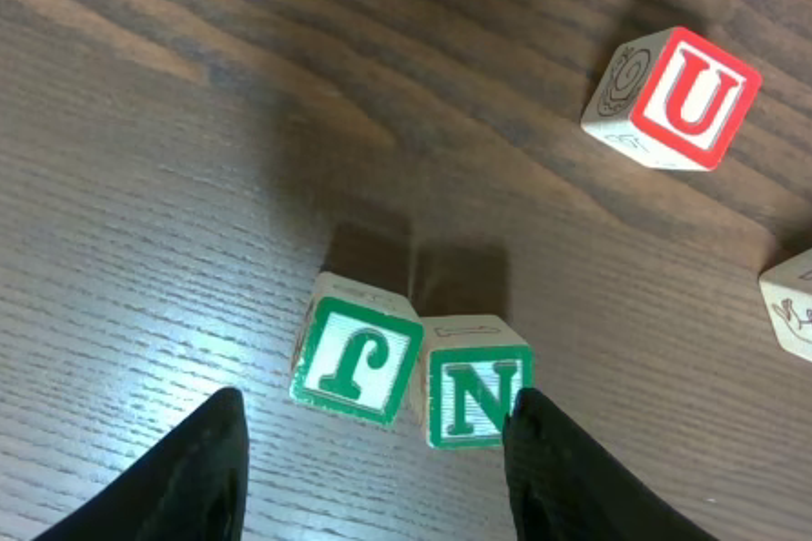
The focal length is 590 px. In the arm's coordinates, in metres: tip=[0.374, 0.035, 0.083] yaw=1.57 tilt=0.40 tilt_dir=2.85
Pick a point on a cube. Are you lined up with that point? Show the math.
Cube: at (361, 334)
Where the gripper would land: (339, 325)
Gap right in the picture ≈ 0.006 m
Gap up in the picture ≈ -0.003 m
Picture right, in the arm's axes = (cos(yaw), sin(yaw)) = (cos(1.57), sin(1.57)) = (0.001, 1.000)
Picture up, in the arm's axes = (-sin(yaw), cos(yaw)) = (-1.000, 0.001)
Move = gap right · picture right + gap up · picture up = 0.006 · (0.001, 1.000) + (-0.003) · (-1.000, 0.001) = (0.003, 0.006) m
Target = tip + move = (0.374, 0.035) + (0.003, 0.006) = (0.377, 0.041) m
Length of the move = √(0.003² + 0.006²) = 0.007 m
Lined up (within 0.02 m)? 0.007 < 0.02, so yes
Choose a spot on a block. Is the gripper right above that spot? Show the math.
Block: at (678, 91)
Where the gripper would land: (339, 325)
Gap right in the picture ≈ 0.092 m
Gap up in the picture ≈ 0.063 m
Picture right, in the arm's axes = (cos(yaw), sin(yaw)) = (cos(1.57), sin(1.57)) = (0.001, 1.000)
Picture up, in the arm's axes = (-sin(yaw), cos(yaw)) = (-1.000, 0.001)
Move = gap right · picture right + gap up · picture up = 0.092 · (0.001, 1.000) + 0.063 · (-1.000, 0.001) = (-0.063, 0.092) m
Target = tip + move = (0.374, 0.035) + (-0.063, 0.092) = (0.311, 0.127) m
Length of the move = √((-0.063)² + 0.092²) = 0.112 m
Lined up (within 0.02 m)? 0.112 ≥ 0.02, so no
